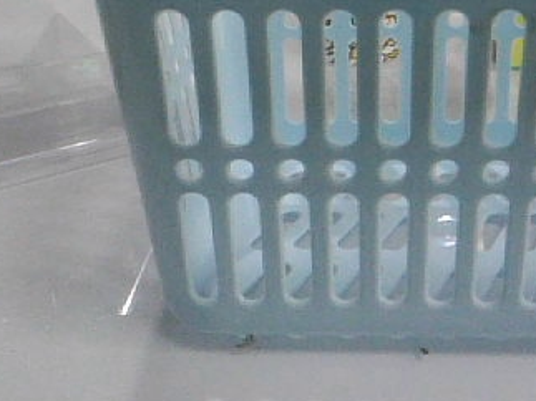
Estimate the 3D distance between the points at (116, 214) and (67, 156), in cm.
8.8
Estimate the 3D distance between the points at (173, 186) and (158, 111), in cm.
3.2
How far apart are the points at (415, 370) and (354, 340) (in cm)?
3.1
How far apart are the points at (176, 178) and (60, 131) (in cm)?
26.8
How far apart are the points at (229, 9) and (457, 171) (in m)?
0.10
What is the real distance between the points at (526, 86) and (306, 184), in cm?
8.9
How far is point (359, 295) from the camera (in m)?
0.33
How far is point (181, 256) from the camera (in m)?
0.33
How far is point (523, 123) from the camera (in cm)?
29.2
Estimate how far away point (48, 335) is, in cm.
35.8
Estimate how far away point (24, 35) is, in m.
0.73
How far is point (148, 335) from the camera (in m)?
0.36
